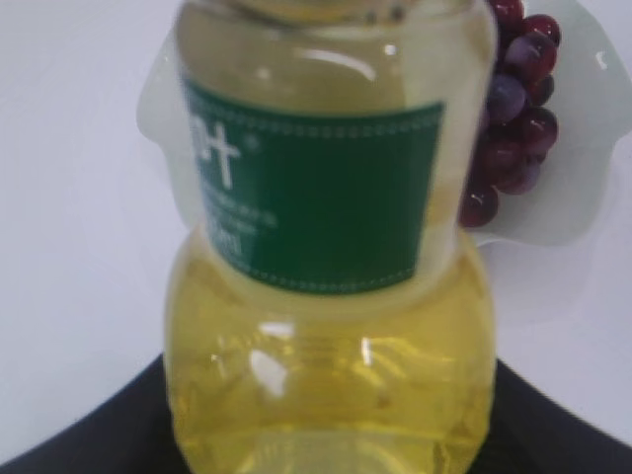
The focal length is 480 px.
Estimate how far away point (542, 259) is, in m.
0.231
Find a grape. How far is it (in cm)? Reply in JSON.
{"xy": [531, 53], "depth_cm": 18.2}
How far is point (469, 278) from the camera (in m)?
0.229
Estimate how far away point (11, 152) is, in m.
0.301
